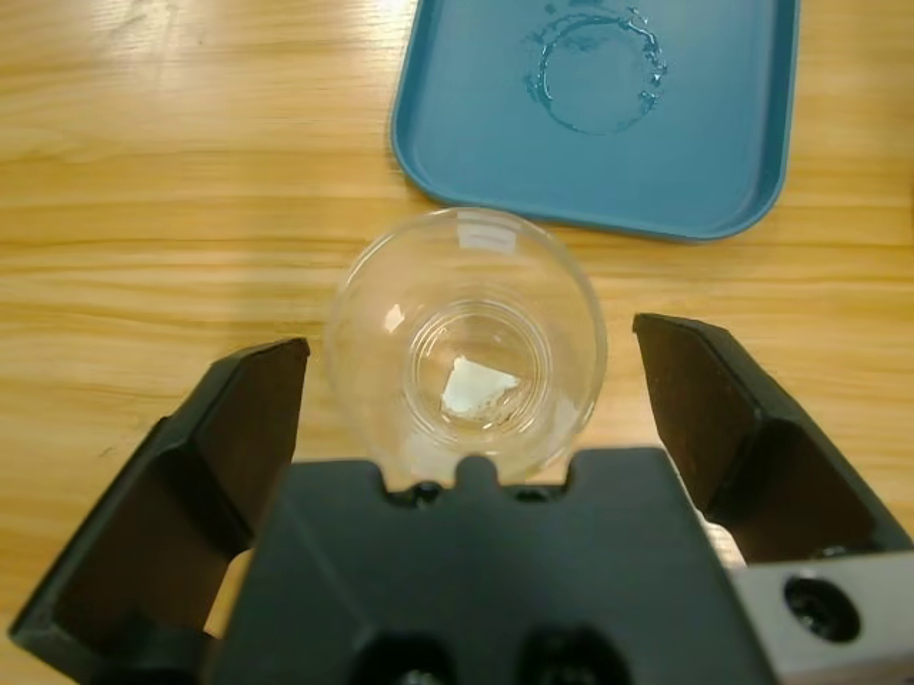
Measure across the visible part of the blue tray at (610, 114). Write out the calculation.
Physical span ~ 17.2 cm
Edges: (393, 120), (789, 120)
Span in the image = 789 - 393 = 396 px
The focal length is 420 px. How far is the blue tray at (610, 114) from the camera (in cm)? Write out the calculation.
Depth = focal length * physical span / span in the image = 420 * 17.2 / 396 = 18.2 cm
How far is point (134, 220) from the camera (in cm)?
20.5
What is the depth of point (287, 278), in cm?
19.7
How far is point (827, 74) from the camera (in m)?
0.19
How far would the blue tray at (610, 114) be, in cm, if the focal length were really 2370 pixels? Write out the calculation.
Depth = focal length * physical span / span in the image = 2370 * 17.2 / 396 = 102.9 cm
